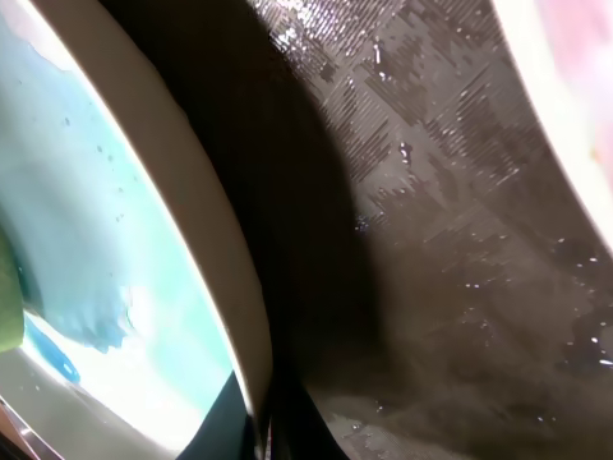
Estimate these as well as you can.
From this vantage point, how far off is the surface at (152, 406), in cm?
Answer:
~13.6cm
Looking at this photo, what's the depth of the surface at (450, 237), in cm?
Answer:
~6.3cm
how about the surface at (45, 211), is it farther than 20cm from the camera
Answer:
nope
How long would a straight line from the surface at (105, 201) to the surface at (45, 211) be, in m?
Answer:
~0.033m
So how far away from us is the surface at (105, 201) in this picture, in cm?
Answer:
~9.3cm
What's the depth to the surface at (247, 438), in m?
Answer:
~0.065m
